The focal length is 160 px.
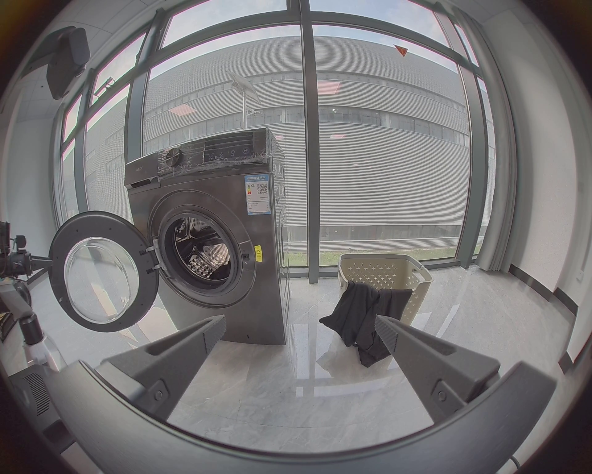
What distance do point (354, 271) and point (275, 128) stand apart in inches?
39.16

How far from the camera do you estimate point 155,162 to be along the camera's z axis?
393 mm

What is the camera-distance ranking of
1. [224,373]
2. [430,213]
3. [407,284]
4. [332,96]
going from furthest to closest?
[430,213], [332,96], [407,284], [224,373]

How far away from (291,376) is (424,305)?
0.88m

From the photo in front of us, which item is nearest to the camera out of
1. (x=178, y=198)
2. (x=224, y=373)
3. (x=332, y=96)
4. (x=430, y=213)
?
(x=178, y=198)

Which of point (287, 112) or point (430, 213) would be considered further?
point (430, 213)

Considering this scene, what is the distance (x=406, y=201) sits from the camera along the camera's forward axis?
1.04 meters

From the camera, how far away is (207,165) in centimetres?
39.3

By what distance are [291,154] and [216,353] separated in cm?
118.9

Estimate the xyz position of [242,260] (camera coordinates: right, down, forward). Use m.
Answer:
(-0.176, 0.078, 0.506)

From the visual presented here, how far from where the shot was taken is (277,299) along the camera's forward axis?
21.44 inches

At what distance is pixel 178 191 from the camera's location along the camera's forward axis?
42.7cm

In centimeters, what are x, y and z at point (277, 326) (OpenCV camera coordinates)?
(-7.4, 36.2, 59.3)

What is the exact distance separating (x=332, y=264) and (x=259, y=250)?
85.2cm

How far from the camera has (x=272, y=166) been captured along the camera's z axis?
42.1 cm

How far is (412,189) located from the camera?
100.7 centimetres

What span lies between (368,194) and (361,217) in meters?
0.17

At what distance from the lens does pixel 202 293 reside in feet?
1.83

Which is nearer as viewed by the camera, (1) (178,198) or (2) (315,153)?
(1) (178,198)

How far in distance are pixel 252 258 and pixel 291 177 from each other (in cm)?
70.3

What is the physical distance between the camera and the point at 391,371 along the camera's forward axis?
0.47m

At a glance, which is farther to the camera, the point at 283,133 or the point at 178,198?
the point at 283,133

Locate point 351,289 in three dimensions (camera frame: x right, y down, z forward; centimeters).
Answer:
(19.2, 18.2, 52.2)
